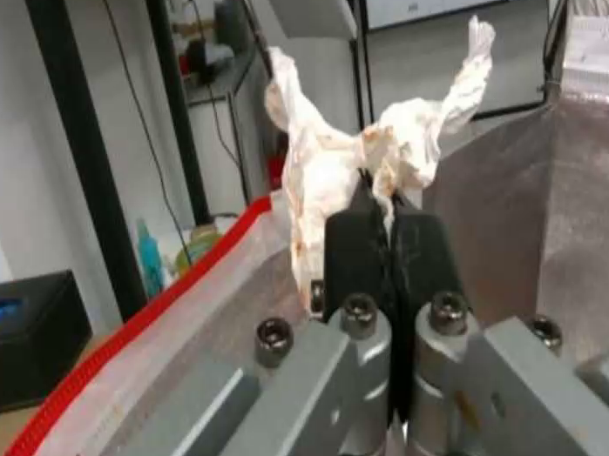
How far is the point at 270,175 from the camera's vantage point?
269.6 cm

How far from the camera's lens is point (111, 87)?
104.1 centimetres

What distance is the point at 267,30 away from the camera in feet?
8.904

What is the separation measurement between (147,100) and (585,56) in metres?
1.176

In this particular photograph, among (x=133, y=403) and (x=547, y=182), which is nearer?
(x=133, y=403)

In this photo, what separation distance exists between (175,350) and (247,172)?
1.799 m

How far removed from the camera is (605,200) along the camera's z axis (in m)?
0.258

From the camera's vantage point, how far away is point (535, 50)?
105.42 inches

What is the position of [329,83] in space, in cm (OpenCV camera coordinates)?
(17.2, -71.7, 277.2)

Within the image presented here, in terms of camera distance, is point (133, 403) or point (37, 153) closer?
point (133, 403)

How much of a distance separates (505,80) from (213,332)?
3001 millimetres

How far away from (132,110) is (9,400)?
0.654m

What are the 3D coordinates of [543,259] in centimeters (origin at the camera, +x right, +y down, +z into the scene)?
(17.5, 1.8, 29.8)

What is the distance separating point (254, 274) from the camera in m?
0.228

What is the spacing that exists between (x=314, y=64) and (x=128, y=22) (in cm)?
172.6

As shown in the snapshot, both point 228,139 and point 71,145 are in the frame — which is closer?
point 71,145

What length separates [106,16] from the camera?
1.037 m

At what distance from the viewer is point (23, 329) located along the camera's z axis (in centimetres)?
60.1

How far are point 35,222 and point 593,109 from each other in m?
0.832

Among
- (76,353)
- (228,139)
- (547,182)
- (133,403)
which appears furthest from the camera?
(228,139)

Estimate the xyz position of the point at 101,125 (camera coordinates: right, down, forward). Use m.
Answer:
(-0.460, -0.176, 0.999)

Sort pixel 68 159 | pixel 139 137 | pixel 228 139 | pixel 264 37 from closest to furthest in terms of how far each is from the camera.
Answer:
pixel 68 159 → pixel 139 137 → pixel 228 139 → pixel 264 37

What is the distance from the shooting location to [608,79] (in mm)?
224
